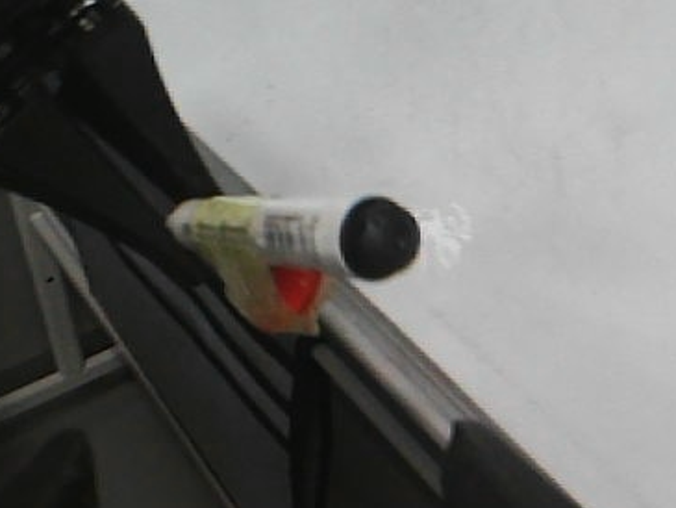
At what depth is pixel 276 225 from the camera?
0.682 ft

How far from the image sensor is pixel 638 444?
0.947 ft

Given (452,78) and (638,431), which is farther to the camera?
(452,78)

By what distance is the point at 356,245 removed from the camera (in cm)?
18.8

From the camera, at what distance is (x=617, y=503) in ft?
0.947

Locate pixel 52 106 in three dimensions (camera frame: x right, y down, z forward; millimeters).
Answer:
(-73, -38, 227)

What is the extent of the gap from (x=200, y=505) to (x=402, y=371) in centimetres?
95.6

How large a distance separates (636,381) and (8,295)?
113.5cm

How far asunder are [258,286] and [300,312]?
1.3 cm

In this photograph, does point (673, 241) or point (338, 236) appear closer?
point (338, 236)

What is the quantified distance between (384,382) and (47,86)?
0.167 meters

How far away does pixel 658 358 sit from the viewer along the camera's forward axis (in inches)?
11.39

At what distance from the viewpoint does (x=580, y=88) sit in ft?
1.065

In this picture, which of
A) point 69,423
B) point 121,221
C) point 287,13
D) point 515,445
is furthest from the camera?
point 69,423

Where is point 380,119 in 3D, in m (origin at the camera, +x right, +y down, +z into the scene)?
(0.018, -0.056, 0.377)

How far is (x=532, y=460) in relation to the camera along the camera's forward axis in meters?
0.304

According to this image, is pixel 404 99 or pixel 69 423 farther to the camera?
pixel 69 423

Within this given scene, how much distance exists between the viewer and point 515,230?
328mm

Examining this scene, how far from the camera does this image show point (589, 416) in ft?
0.982

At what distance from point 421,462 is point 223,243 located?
144mm

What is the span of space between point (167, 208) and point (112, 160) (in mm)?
20

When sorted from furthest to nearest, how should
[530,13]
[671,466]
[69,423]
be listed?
[69,423] → [530,13] → [671,466]

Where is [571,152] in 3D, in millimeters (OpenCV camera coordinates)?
(81, -35, 322)
